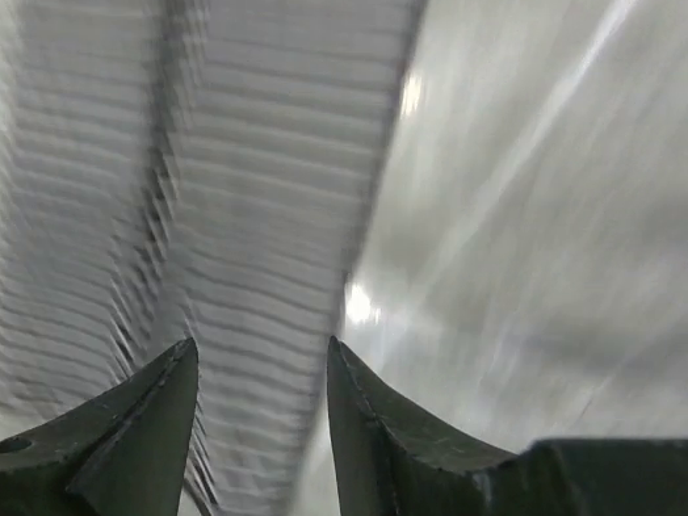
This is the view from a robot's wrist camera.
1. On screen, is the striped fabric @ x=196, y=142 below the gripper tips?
no
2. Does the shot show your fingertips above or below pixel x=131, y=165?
below
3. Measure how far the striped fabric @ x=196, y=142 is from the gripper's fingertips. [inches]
5.2
